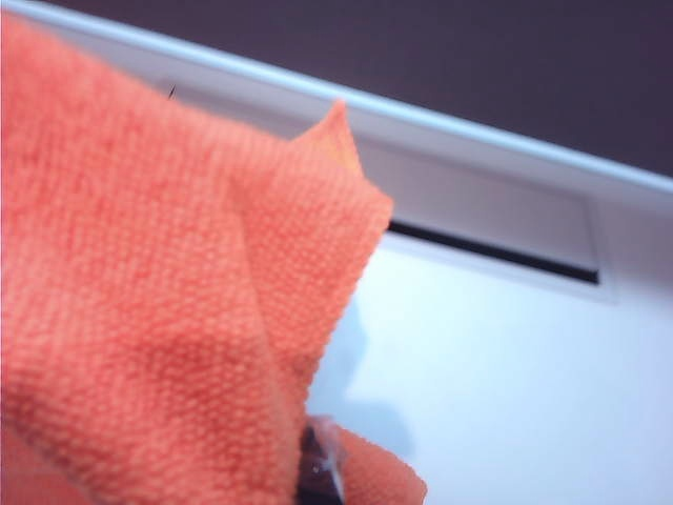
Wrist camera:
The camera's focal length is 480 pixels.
Tell me the distance from the viewpoint to the spot at column 280, row 71. I need it in m.

approx. 0.415 m

What's the as-the-crow-flies distance from the spot at column 280, row 71 to the spot at column 407, row 82? I need it in m.

approx. 0.110 m

Check whether the distance from the camera to the spot at column 407, row 82 is below 0.26 m. Return a boolean.

false

Let me know the depth of the spot at column 605, row 340. I need it in m.

approx. 0.355 m

Say how far the spot at column 580, row 20 is from the spot at column 416, row 327. I need it in m.

approx. 0.245 m

which of the spot at column 82, row 49 and the spot at column 580, row 20 does the camera see from farther away

the spot at column 82, row 49

